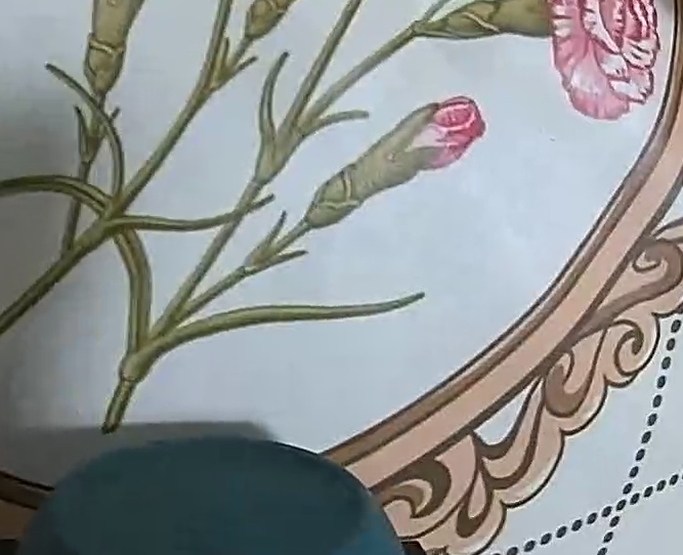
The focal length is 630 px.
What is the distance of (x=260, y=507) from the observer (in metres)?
0.086

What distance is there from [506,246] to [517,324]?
0.050 feet

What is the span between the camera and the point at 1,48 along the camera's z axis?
0.303 ft

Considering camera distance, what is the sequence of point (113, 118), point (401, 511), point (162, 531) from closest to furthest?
point (162, 531), point (113, 118), point (401, 511)

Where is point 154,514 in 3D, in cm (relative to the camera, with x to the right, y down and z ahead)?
(-2.6, 3.3, 8.2)

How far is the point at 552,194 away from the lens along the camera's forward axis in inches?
4.68

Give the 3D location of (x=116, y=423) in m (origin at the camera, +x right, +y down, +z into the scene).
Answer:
(-0.040, 0.026, 0.106)

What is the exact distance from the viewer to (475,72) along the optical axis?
0.112 metres

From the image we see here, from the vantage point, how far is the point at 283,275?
109 millimetres

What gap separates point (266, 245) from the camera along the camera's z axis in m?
0.108

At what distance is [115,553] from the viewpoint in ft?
0.241

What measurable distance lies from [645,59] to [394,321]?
0.080m

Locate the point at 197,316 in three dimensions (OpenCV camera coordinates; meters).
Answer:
(-0.025, 0.007, 0.107)

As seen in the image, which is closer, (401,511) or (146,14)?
(146,14)

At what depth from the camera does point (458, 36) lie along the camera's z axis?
0.362 feet

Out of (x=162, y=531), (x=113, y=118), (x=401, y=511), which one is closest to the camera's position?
(x=162, y=531)

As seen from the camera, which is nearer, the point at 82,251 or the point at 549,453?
the point at 82,251

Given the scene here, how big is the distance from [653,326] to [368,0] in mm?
89

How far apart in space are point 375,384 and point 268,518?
0.039 metres

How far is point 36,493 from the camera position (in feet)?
0.342

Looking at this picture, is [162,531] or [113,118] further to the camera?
[113,118]

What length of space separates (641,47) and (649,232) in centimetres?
4.0
